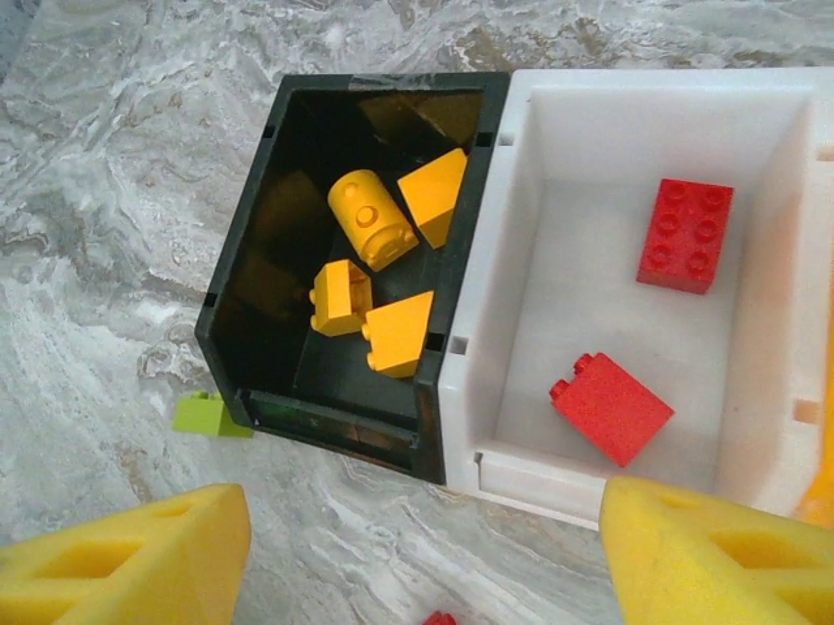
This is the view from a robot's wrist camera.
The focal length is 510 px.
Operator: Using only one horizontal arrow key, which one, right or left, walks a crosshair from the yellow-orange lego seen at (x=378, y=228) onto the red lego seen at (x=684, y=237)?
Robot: right
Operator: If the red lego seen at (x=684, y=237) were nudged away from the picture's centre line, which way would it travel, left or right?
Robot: right
